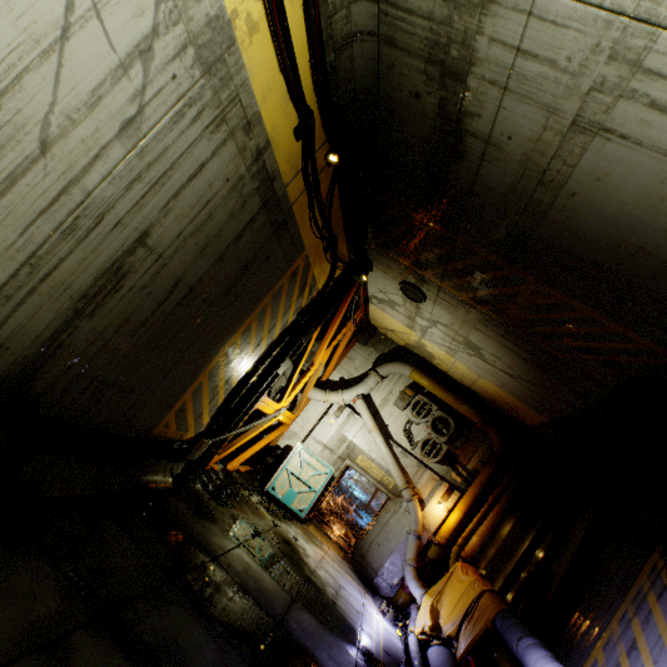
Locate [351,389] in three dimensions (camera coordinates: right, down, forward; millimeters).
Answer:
(600, 2051, 14243)

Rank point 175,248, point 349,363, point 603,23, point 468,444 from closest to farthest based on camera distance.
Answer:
point 603,23 → point 175,248 → point 468,444 → point 349,363

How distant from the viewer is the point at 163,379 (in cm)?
628

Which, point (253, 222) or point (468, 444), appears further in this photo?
point (468, 444)

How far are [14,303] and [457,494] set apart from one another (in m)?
12.9

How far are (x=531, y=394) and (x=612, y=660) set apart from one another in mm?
6027

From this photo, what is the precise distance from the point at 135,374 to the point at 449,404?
10935 mm

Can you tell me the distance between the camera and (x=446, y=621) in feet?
31.0

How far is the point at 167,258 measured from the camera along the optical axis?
492cm

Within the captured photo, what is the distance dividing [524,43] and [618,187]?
1.91 meters

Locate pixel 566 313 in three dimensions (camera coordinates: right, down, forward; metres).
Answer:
(4.10, -0.33, 7.31)

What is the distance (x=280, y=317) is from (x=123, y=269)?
14.1 feet

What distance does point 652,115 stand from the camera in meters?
4.07

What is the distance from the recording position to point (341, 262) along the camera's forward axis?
935 centimetres

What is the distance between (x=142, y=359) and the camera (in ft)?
18.3

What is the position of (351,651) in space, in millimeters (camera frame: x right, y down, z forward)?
(323, 5987, 7201)

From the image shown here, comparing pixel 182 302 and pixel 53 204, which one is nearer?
pixel 53 204

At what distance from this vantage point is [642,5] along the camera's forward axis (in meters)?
3.51

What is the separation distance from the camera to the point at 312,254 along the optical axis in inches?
320

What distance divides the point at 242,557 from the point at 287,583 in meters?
1.20

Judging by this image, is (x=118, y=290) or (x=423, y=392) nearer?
(x=118, y=290)

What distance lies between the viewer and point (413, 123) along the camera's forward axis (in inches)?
238

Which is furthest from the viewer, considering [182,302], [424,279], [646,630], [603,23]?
[424,279]
